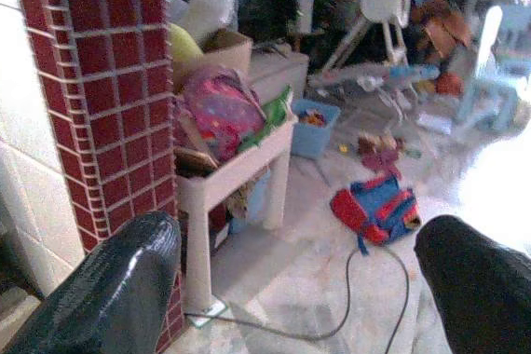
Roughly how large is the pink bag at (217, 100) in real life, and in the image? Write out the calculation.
Real size ≈ 18.6 cm
Edges: (197, 70), (243, 137)
Size in the image = √((243 - 197)² + (137 - 70)²) = 81 px
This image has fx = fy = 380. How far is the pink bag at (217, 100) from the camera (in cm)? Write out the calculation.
Depth = focal length · real size / size in the image = 380 · 18.6 / 81 = 87.3 cm
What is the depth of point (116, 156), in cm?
54.0
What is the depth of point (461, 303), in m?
0.081
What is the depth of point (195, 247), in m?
0.858
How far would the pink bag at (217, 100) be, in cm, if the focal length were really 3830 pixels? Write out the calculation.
Depth = focal length · real size / size in the image = 3830 · 18.6 / 81 = 879.5 cm
